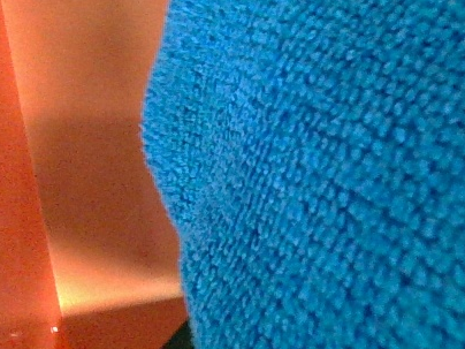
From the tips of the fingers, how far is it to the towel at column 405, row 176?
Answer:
4.5 cm
